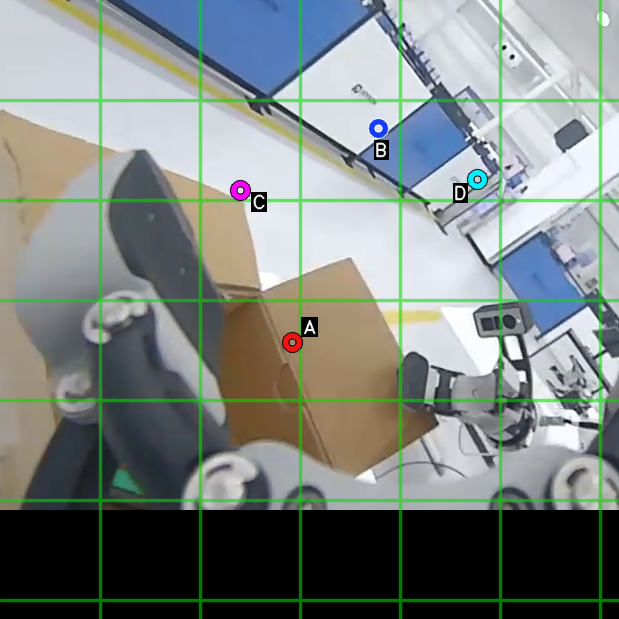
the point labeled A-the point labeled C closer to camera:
point labeled A
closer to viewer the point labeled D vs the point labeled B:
point labeled B
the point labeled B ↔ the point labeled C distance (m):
2.1
